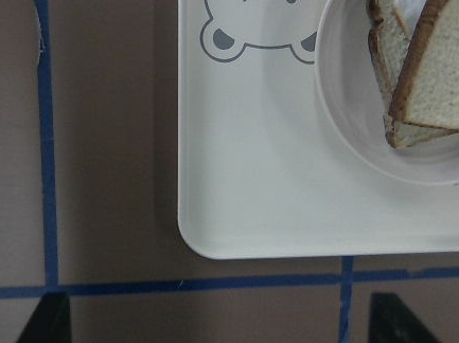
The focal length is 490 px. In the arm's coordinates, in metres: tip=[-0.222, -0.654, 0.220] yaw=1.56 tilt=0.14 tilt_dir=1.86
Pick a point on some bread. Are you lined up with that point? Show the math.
Bread: at (454, 85)
Going straight down, the gripper lands at: (156, 183)
Gap right in the image ≈ 0.211 m
Gap up in the image ≈ 0.072 m
Image right, in the arm's axes = (cos(yaw), sin(yaw)) = (cos(1.56), sin(1.56)) = (0.011, 1.000)
Image up, in the arm's axes = (-sin(yaw), cos(yaw)) = (-1.000, 0.011)
Move = gap right × image right + gap up × image up = 0.211 × (0.011, 1.000) + 0.072 × (-1.000, 0.011) = (-0.070, 0.212) m
New position = tip + move = (-0.222, -0.654) + (-0.070, 0.212) = (-0.292, -0.442) m
Distance to move = √((-0.070)² + 0.212²) = 0.223 m
Lined up (within 0.02 m)? 0.223 ≥ 0.02, so no
